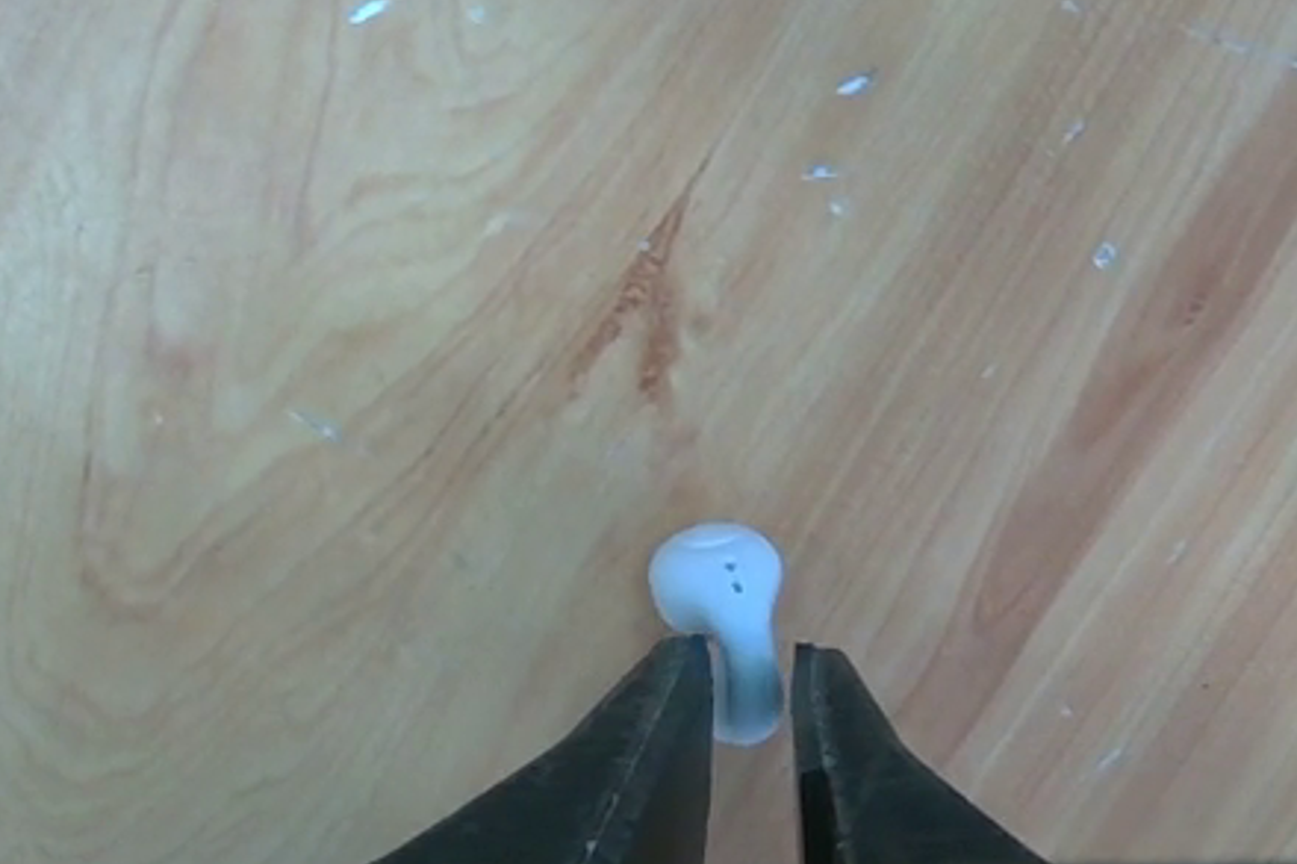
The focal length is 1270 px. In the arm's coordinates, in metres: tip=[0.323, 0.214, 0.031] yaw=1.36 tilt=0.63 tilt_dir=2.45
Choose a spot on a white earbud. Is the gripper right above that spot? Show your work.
White earbud: at (714, 567)
Where the gripper would land: (729, 650)
Offset right in the picture ~ -0.001 m
Offset up in the picture ~ 0.010 m
Picture right, in the arm's axes = (cos(yaw), sin(yaw)) = (cos(1.36), sin(1.36)) = (0.209, 0.978)
Picture up, in the arm's axes = (-sin(yaw), cos(yaw)) = (-0.978, 0.209)
Move = offset right * picture right + offset up * picture up = -0.001 * (0.209, 0.978) + 0.010 * (-0.978, 0.209) = (-0.010, 0.001) m
Goal = tip + move = (0.323, 0.214) + (-0.010, 0.001) = (0.313, 0.215) m
Length of the move = sqrt((-0.010)**2 + 0.001**2) = 0.010 m
Lined up (within 0.02 m)? 0.010 < 0.02, so yes
